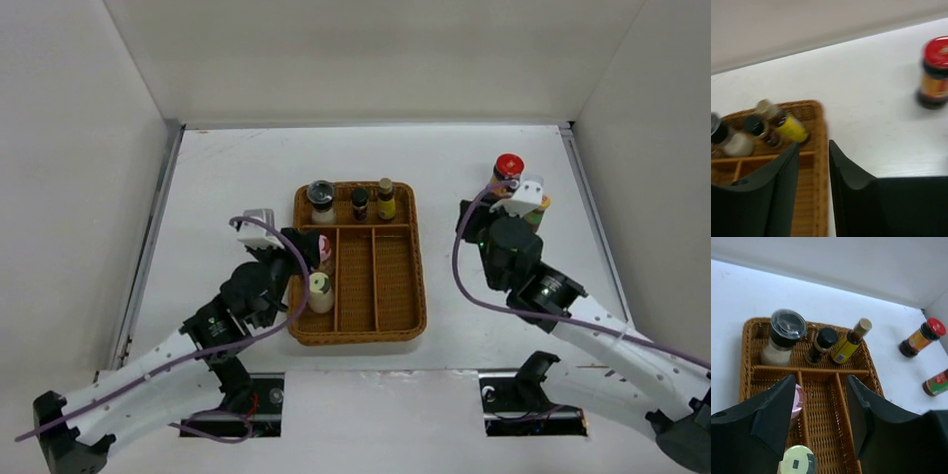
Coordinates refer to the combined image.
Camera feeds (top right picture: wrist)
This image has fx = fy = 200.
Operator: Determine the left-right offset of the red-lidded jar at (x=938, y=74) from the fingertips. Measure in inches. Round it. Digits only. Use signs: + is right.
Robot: 8
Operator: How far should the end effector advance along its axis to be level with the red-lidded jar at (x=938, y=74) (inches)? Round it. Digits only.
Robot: 7
